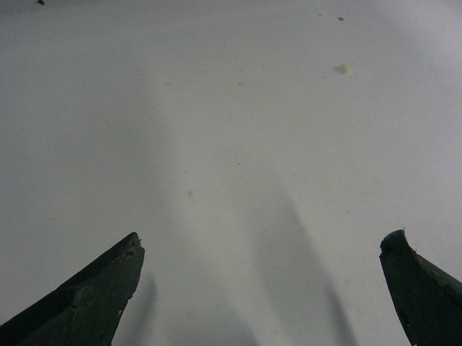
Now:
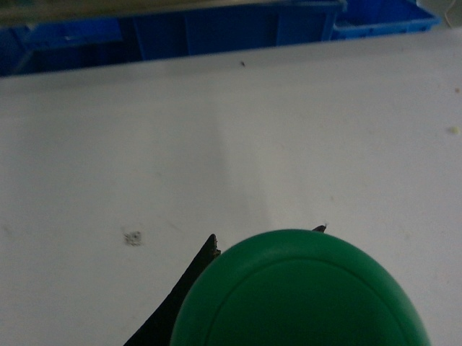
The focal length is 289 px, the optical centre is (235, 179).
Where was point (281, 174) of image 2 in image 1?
[102, 166]
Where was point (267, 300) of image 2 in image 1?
moved
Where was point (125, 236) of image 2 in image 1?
out of view
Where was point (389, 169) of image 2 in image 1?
[268, 130]
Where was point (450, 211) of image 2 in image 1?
[352, 177]
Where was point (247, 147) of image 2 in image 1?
[44, 130]
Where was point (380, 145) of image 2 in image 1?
[253, 99]
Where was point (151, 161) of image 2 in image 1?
out of view
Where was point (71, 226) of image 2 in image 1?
out of view
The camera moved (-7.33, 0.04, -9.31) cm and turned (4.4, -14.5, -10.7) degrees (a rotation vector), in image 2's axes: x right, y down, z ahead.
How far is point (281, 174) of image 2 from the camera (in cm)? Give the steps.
In image 1: (102, 166)
Lens distortion: small
With the camera's turn undone = (102, 166) rotated by (-4.4, 14.5, 10.7) degrees = (185, 172)
Shift in x = 185 − 281 = -96 px
Pixels from centre = 185 − 235 = -50 px
Depth = (focal length × move right − pixels from centre × move ahead) ÷ shift = (289 × (-7.33) − (-50) × (-9.31)) ÷ (-96) = (-2118.37 − 465.5) ÷ (-96) = -2583.87 ÷ (-96) = 26.9 cm
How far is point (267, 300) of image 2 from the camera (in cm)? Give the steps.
In image 1: it moved, so can't triangulate
Depth ≈ 6.5 cm
